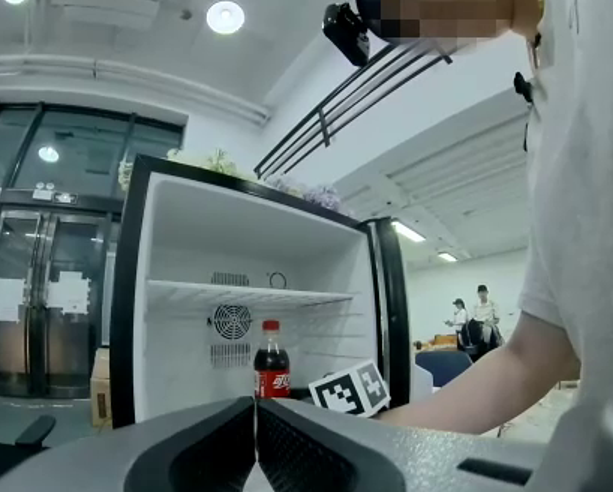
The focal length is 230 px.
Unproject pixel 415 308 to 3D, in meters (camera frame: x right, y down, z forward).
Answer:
(2.660, 1.393, 5.190)

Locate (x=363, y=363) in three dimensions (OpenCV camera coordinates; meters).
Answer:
(0.083, 0.155, 0.281)

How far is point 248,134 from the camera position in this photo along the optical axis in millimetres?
4002

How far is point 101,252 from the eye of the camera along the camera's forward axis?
7.271 feet

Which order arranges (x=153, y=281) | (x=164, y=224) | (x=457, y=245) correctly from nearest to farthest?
(x=153, y=281) < (x=164, y=224) < (x=457, y=245)

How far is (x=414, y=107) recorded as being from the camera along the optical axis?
6.157ft

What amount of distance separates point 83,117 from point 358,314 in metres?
4.628

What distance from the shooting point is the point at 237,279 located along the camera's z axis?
459 millimetres

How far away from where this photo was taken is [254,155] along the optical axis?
3.950 m

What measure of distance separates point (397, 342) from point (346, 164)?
223.9 centimetres

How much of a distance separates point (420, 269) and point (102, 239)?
6359 mm

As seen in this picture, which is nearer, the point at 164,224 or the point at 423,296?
the point at 164,224

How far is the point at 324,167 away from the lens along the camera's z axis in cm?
261.6

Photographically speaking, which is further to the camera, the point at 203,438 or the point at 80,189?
the point at 80,189

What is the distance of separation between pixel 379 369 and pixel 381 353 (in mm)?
30

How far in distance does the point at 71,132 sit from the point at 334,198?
4308mm

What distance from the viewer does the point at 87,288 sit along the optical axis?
1986 mm

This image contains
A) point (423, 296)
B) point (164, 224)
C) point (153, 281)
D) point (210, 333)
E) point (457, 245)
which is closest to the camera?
point (153, 281)

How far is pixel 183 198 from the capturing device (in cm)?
25.6

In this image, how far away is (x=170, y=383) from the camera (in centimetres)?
30.0

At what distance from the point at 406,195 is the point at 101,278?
162.16 inches

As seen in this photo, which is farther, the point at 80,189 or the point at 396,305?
the point at 80,189

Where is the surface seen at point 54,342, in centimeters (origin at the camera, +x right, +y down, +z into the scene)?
(-300.2, 104.3, 150.5)
